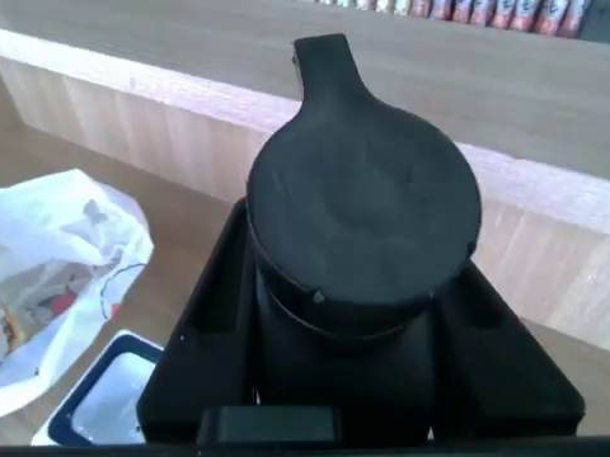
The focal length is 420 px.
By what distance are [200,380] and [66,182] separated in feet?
1.192

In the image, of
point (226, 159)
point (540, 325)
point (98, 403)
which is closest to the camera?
point (98, 403)

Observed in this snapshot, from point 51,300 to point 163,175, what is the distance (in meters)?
0.238

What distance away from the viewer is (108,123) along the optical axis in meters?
0.583

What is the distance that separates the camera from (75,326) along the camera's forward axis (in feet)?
1.004

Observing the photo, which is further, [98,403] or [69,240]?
[69,240]

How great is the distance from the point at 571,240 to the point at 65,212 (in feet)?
1.449

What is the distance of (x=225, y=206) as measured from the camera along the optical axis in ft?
1.859

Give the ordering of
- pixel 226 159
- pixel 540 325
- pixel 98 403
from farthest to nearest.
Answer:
pixel 226 159 → pixel 540 325 → pixel 98 403

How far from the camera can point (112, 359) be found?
0.316 meters

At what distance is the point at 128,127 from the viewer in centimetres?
56.7

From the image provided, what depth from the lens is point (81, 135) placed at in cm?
63.9

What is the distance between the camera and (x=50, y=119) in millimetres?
657

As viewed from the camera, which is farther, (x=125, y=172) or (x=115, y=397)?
(x=125, y=172)

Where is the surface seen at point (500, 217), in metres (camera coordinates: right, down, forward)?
(0.168, -0.009, 0.359)

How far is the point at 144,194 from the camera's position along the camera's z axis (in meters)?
0.584

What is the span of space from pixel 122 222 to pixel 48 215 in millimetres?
73

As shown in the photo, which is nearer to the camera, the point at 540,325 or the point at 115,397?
the point at 115,397

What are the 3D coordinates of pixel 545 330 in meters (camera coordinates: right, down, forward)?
(0.224, 0.095, 0.389)

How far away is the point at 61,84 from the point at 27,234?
0.317 metres

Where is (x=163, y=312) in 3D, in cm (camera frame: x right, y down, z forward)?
(-14.8, 8.8, 42.5)

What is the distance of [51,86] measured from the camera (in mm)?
603

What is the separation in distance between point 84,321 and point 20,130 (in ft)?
1.888
